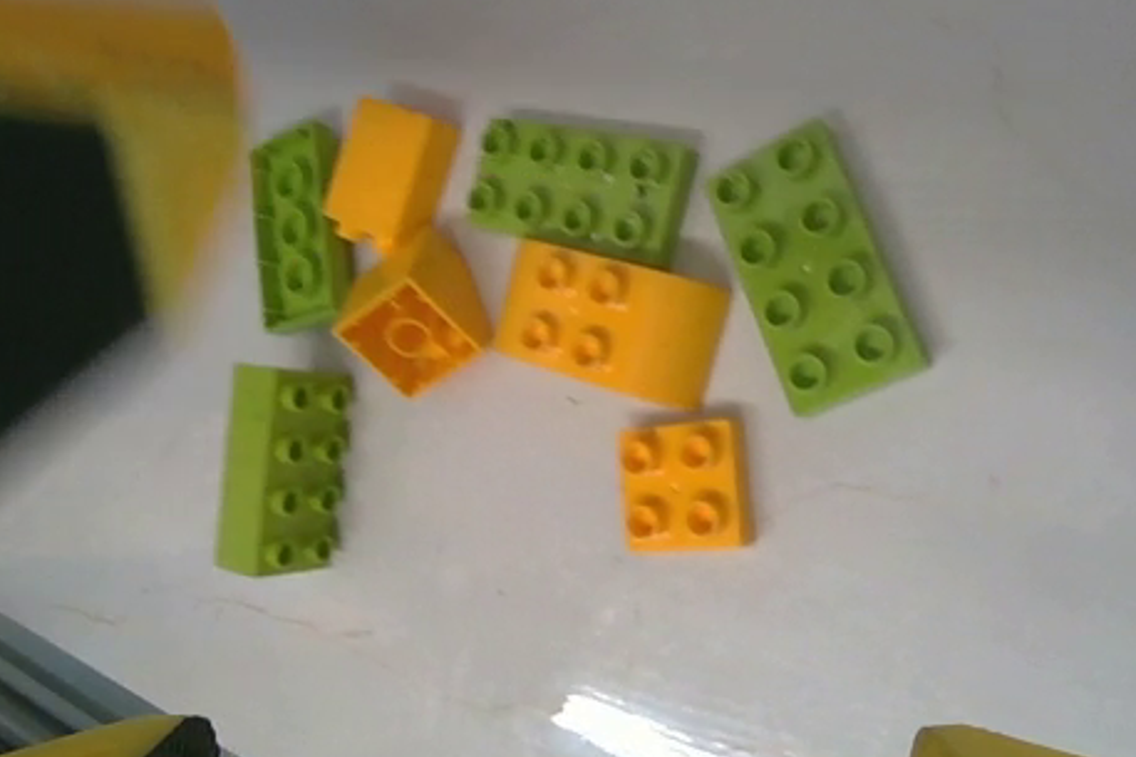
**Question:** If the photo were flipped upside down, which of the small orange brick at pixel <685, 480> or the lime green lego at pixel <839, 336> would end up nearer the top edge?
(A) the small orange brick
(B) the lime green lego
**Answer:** (A) the small orange brick

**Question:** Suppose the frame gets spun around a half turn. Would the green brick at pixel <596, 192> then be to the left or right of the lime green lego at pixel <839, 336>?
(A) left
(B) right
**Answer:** (B) right

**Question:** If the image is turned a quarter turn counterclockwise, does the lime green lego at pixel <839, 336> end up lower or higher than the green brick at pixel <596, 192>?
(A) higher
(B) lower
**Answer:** (A) higher

